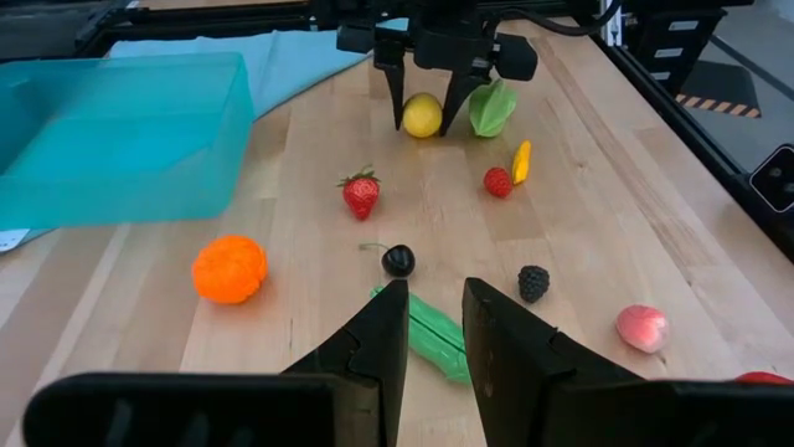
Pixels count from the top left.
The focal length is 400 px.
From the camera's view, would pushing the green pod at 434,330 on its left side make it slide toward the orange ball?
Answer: No
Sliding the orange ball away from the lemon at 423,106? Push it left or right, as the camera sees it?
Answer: Left
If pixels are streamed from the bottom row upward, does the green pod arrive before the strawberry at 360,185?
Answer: Yes
